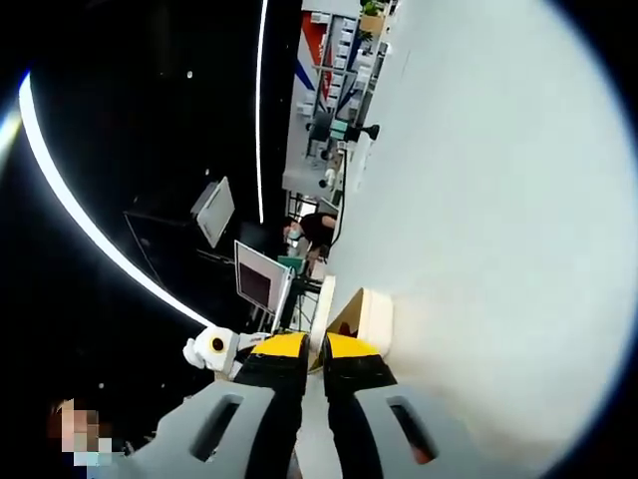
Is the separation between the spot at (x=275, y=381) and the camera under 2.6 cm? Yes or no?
No
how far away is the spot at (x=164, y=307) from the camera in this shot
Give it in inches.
Somewhere near 102.3 in.
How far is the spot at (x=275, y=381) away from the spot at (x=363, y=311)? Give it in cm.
Around 9.9 cm.
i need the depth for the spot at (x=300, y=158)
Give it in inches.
I'd say 216.9 in.
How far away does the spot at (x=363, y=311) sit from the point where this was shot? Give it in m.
I'd estimate 0.148 m.
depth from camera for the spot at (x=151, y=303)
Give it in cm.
That's 227.9 cm.
